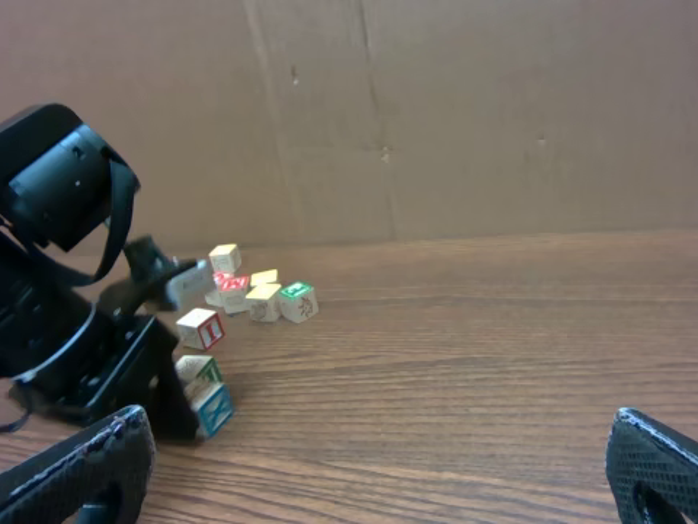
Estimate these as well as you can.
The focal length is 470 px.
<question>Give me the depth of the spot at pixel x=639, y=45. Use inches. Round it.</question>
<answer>18 inches</answer>
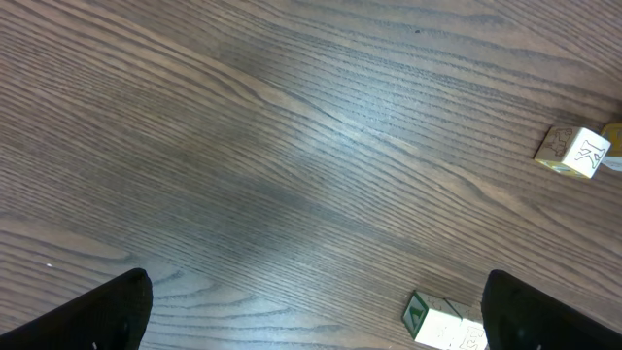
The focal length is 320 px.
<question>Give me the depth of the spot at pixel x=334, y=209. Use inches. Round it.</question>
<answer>10 inches</answer>
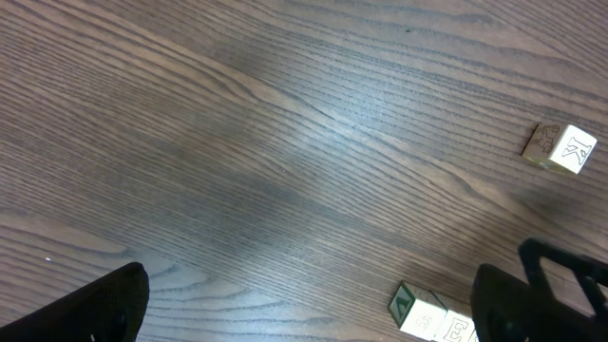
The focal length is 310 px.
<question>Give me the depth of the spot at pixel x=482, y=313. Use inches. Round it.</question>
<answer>3 inches</answer>
